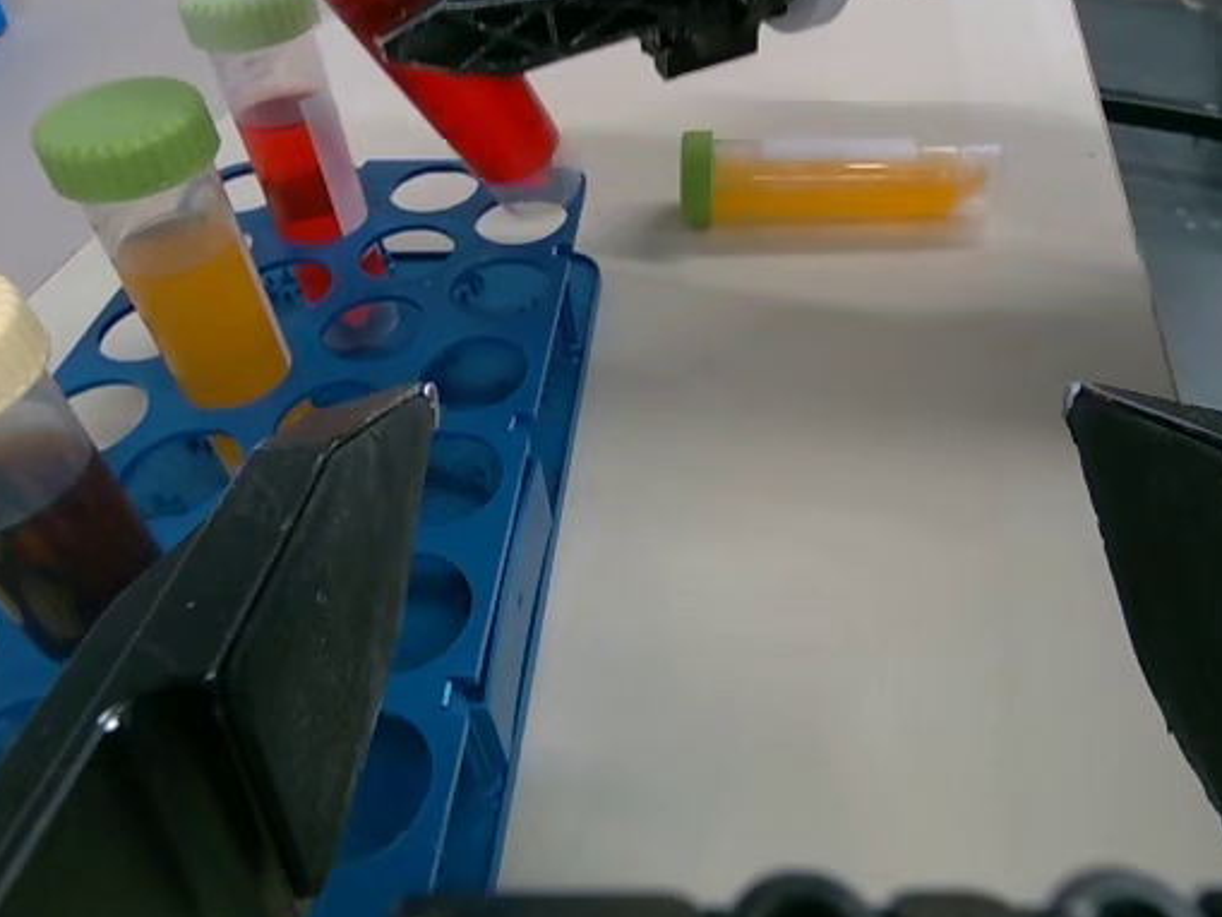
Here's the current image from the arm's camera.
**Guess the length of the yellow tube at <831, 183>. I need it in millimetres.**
112 mm

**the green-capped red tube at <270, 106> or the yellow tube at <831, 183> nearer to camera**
the green-capped red tube

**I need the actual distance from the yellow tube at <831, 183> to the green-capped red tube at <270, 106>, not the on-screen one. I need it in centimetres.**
18.8 cm

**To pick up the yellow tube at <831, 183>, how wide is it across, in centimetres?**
3.2 cm

